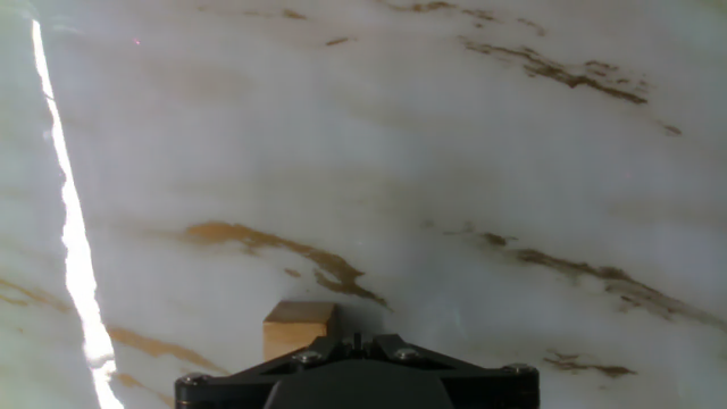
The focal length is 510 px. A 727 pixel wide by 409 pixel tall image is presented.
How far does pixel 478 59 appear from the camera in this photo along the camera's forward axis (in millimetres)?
253

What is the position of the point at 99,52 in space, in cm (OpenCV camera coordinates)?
(-13.7, -7.5, 26.4)

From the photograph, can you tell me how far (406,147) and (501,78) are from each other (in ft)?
0.188

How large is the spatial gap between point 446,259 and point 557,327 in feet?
0.222

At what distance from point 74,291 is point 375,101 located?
0.633ft

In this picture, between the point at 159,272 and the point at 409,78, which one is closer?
the point at 409,78

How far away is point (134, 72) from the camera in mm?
264

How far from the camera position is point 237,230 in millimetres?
272

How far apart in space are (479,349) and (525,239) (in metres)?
0.064

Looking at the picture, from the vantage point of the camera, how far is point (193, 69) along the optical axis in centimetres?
26.2

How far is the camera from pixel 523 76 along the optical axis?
0.253 metres

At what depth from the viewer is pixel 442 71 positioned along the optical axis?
0.255 m

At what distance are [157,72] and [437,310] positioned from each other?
0.191m

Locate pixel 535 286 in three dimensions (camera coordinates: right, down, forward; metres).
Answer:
(0.087, 0.045, 0.267)

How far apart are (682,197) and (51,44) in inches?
12.93

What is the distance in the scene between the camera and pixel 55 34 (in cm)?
26.4

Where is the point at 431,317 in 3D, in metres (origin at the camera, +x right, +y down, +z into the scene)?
(0.034, 0.062, 0.272)

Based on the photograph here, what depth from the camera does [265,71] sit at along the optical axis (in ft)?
0.854

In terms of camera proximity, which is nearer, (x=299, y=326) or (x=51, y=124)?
(x=299, y=326)

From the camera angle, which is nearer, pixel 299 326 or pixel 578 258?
pixel 299 326

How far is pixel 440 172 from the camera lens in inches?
10.30
